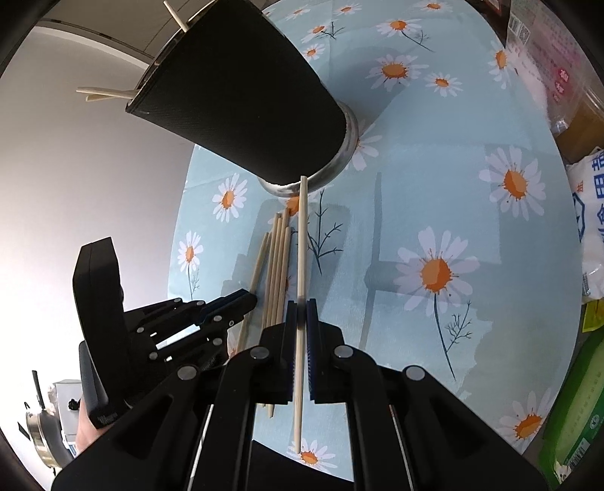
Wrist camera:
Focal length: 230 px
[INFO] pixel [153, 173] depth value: 117.1 cm
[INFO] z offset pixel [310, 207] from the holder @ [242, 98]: 9.7 cm
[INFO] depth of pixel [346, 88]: 20.0 cm
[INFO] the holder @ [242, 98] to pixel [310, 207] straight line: 11.6 cm
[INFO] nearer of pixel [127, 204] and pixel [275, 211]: pixel [275, 211]
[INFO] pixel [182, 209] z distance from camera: 32.6 cm
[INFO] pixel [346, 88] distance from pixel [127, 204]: 134.2 cm
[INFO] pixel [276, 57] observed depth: 9.9 cm
